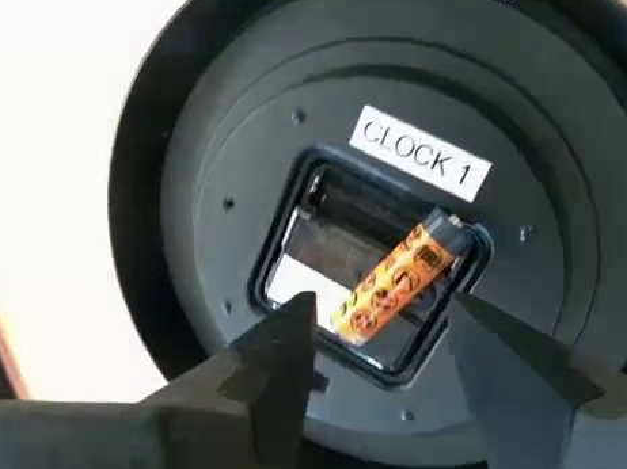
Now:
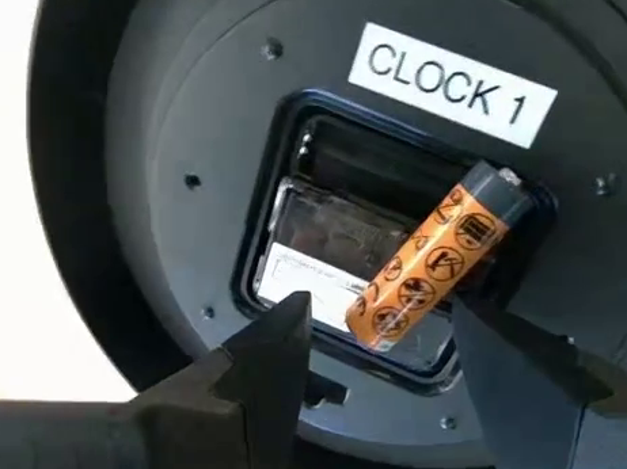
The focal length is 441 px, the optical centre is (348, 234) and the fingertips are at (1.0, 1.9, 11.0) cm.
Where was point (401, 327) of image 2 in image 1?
[371, 326]
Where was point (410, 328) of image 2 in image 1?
[378, 329]
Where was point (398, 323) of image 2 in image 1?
[369, 323]
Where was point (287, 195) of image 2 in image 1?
[296, 220]
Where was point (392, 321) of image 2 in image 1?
[365, 321]
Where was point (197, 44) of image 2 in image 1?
[246, 106]
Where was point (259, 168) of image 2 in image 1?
[279, 199]
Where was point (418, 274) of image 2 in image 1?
[386, 286]
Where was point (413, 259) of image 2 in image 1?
[383, 275]
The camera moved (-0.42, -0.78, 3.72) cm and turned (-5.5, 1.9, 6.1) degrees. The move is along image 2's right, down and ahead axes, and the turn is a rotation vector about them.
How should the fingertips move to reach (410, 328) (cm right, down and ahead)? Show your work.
Same point in image 1: (378, 329)
Lens distortion: small
Corrected for the turn = (378, 329) rotated by (5.5, -1.9, -6.1) degrees = (371, 283)
Parallax in y = 283 - 328 = -45 px
Pixels from centre = 283 - 234 = 49 px
Depth = (focal length · move down - pixels from centre · move ahead) / parallax = (441 · (-0.78) - 49 · 3.72) / (-45) = (-343.98 - 182.28) / (-45) = -526.26 / (-45) = 11.7 cm
Right of the camera = (x - centre x) · depth / focal length = (410 - 348) · 11.7 / 441 = 1.6 cm
Down from the camera = (y - centre y) · depth / focal length = (328 - 234) · 11.7 / 441 = 2.5 cm
Offset = (right, down, depth) - fingertips = (1.6, 2.5, 11.7) - (1.0, 1.9, 11.0) = (0.6, 0.6, 0.7) cm
Would closing now pinch that exact spot? yes
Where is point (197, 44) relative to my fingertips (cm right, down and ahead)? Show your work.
Same point in image 1: (246, 106)
Lens distortion: small
Corrected for the turn = (246, 106) rotated by (5.5, -1.9, -6.1) degrees = (211, 70)
Parallax in y = 70 - 44 = 26 px
Pixels from centre = 70 - 234 = -164 px
Depth = (focal length · move down - pixels from centre · move ahead) / parallax = (441 · (-0.78) - (-164) · 3.72) / 26 = (-343.98 - (-610.08)) / 26 = 266.1 / 26 = 10.2 cm
Right of the camera = (x - centre x) · depth / focal length = (197 - 348) · 10.2 / 441 = -3.5 cm
Down from the camera = (y - centre y) · depth / focal length = (44 - 234) · 10.2 / 441 = -4.4 cm
Offset = (right, down, depth) - fingertips = (-3.5, -4.4, 10.2) - (1.0, 1.9, 11.0) = (-4.5, -6.3, -0.8) cm
Would closing now pinch that exact spot? no
